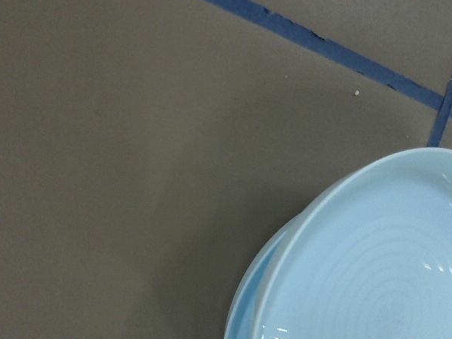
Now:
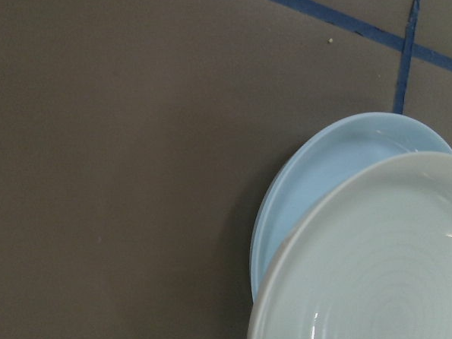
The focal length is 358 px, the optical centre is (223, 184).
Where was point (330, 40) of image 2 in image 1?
[357, 93]
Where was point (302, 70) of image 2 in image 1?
[319, 124]
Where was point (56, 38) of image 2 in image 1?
[35, 69]
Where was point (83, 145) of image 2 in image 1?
[53, 191]
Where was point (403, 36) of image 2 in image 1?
[442, 94]
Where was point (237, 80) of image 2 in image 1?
[240, 131]
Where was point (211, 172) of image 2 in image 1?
[197, 230]
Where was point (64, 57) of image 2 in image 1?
[42, 91]
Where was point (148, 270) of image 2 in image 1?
[111, 332]
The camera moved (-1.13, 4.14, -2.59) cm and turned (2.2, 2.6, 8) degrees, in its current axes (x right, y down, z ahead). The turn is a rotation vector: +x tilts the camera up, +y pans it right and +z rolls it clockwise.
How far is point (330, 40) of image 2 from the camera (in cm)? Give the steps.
In image 1: (357, 93)
Lens distortion: small
Without the rotation = (357, 93) rotated by (-2.2, -2.6, -8) degrees = (325, 93)
Disparity in y = 93 − 40 = 53 px
Pixels from centre = 93 − 184 = -91 px
Depth = (focal length × move down − pixels from centre × move ahead) / disparity = (358 × 4.14 − (-91) × (-2.59)) / 53 = (1482.12 − 235.69) / 53 = 1246.43 / 53 = 23.5 cm
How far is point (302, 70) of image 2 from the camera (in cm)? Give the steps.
In image 1: (319, 124)
Lens distortion: small
Without the rotation = (319, 124) rotated by (-2.2, -2.6, -8) degrees = (293, 127)
Disparity in y = 127 − 70 = 57 px
Pixels from centre = 127 − 184 = -57 px
Depth = (focal length × move down − pixels from centre × move ahead) / disparity = (358 × 4.14 − (-57) × (-2.59)) / 57 = (1482.12 − 147.63) / 57 = 1334.49 / 57 = 23.4 cm
